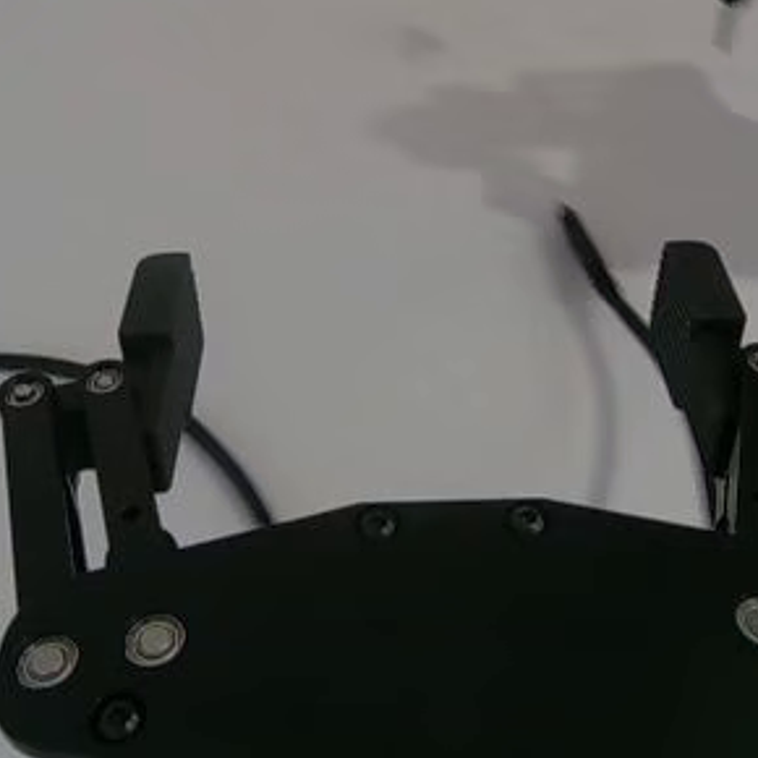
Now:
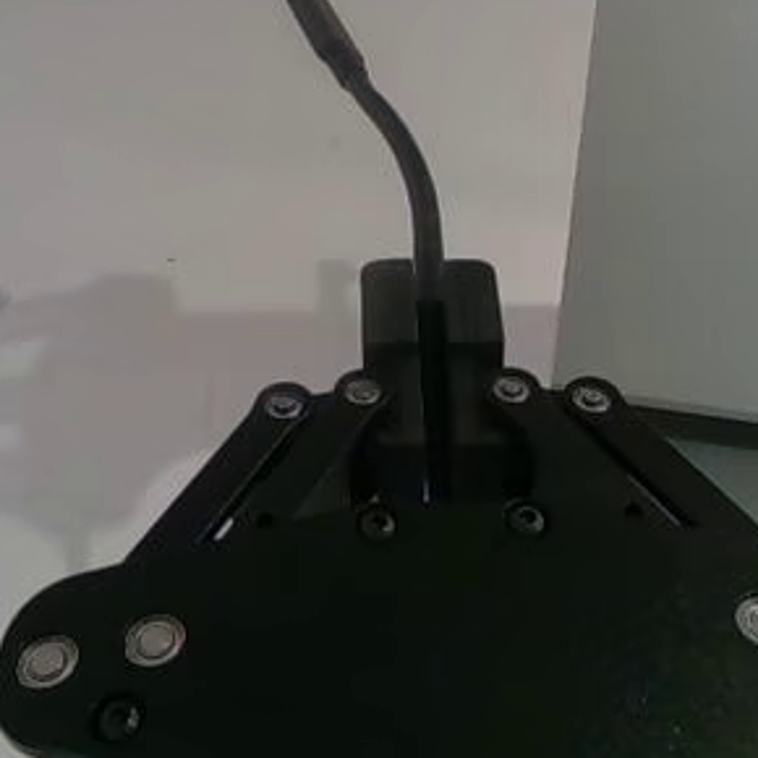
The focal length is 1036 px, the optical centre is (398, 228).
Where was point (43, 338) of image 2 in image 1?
[474, 84]
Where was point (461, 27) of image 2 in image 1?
out of view
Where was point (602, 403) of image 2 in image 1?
on the gripper
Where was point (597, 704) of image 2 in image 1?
on the gripper
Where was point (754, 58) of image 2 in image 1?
out of view
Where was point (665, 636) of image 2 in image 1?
on the gripper
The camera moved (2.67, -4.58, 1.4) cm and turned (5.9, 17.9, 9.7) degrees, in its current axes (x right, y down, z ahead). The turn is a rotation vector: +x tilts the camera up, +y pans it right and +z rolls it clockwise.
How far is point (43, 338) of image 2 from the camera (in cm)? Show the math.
In image 1: (474, 84)
Lens distortion: small
Without the rotation = (474, 84) rotated by (-5.9, -17.9, -9.7) degrees = (130, 206)
Parallax in y = 206 - 338 = -132 px
Pixels from centre = 206 - 228 = -22 px
Depth = (focal length * move down - pixels from centre * move ahead) / parallax = (1036 * (-4.58) - (-22) * 1.4) / (-132) = (-4744.88 - (-30.8)) / (-132) = -4714.08 / (-132) = 35.7 cm
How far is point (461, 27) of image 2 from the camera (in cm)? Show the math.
In image 1: out of view, so can't triangulate
Depth by eye: about 51.7 cm
